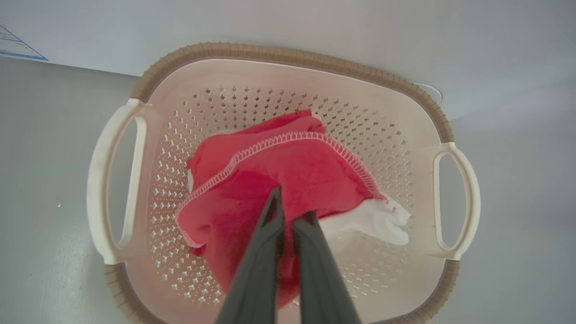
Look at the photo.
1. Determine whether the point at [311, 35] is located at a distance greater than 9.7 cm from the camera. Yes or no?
Yes.
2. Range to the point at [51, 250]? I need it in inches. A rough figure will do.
10 in.
